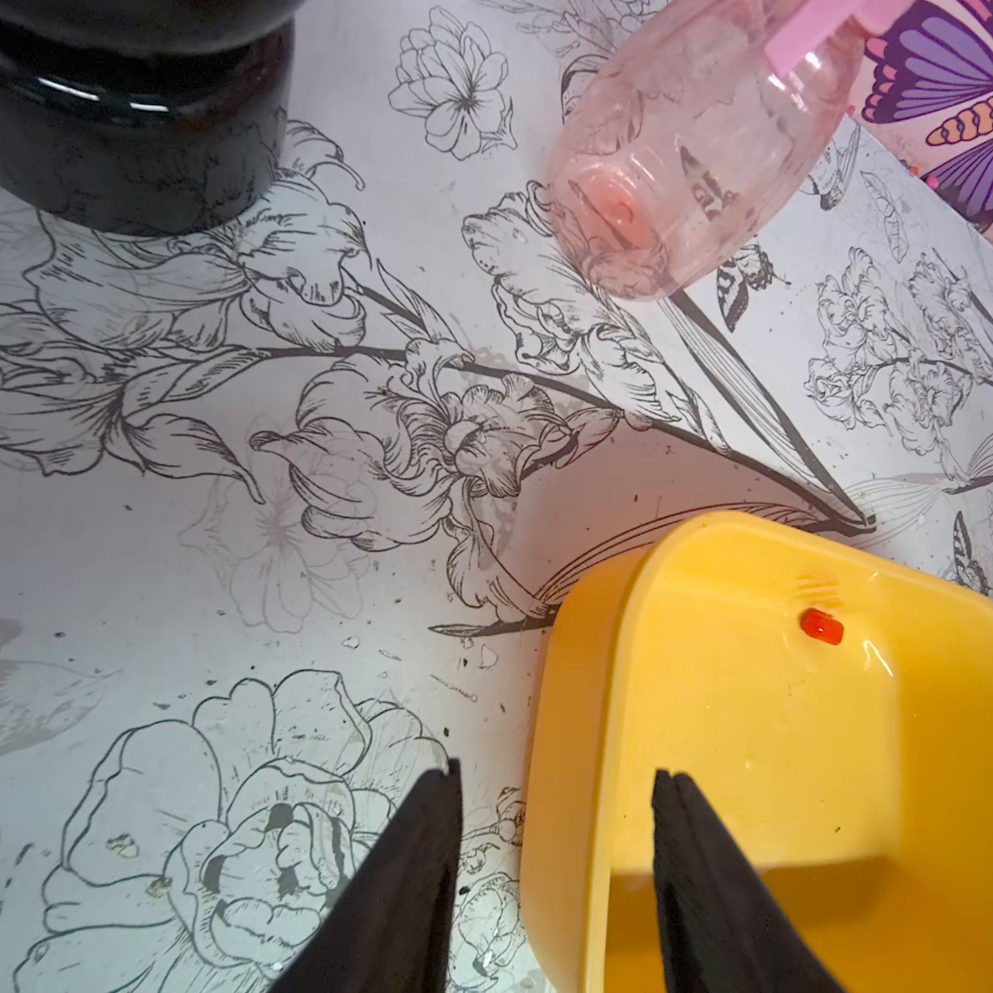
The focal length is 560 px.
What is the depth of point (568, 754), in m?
0.170
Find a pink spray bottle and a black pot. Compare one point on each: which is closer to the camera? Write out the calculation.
Pink spray bottle: pixel (699, 129), depth ≈ 18.5 cm
Black pot: pixel (136, 146), depth ≈ 13.9 cm
Compare the depths: 13.9 < 18.5
Closer: black pot
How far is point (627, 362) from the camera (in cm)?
25.4
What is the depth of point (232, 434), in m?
0.171
